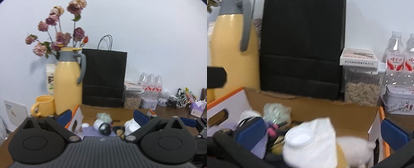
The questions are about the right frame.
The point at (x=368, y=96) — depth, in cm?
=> 48.8
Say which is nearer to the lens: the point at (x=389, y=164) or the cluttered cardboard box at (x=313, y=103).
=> point at (x=389, y=164)
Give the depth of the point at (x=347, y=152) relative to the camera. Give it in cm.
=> 26.3
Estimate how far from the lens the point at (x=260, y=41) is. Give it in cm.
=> 55.5
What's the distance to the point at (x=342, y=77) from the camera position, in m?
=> 0.527
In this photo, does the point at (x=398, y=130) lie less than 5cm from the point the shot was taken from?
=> No.
